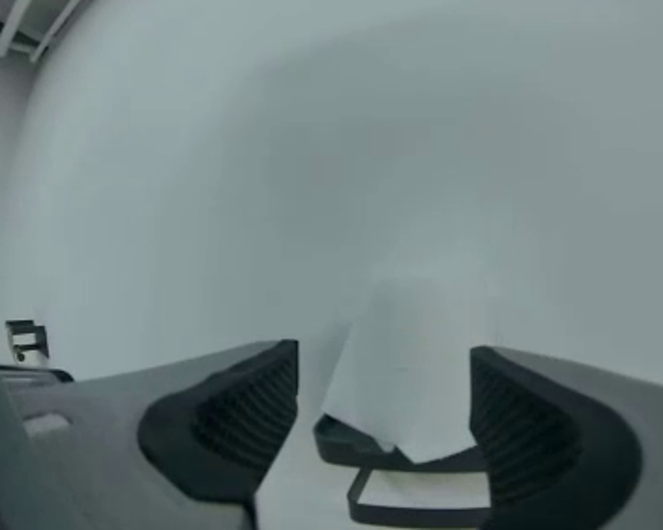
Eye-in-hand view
So how far away from us is point (x=482, y=124) in this picture?
a: 0.44 m
b: 0.23 m
-> b
From the viewpoint of this shot, is point (x=551, y=276) under 0.16 m away?
a: Yes
b: No
-> b
which is nearer, point (x=221, y=246) or point (x=117, y=302)
a: point (x=117, y=302)
b: point (x=221, y=246)
-> b
I want to know how far point (x=482, y=124) is from point (x=551, y=276).
a: 0.08 m
b: 0.16 m
-> b
Estimate the camera's range to point (x=345, y=188).
a: 0.28 m
b: 0.55 m
-> a
how far away is point (x=545, y=210) from the camera in this shot
a: 0.41 m
b: 1.63 m
c: 0.82 m
d: 0.21 m
-> d
Guess how far point (x=279, y=167) is from the lens.
a: 0.31 m
b: 0.55 m
-> a
Taking depth into account, what's the distance between point (x=279, y=167) and point (x=545, y=210)?
a: 0.28 m
b: 0.20 m
-> a
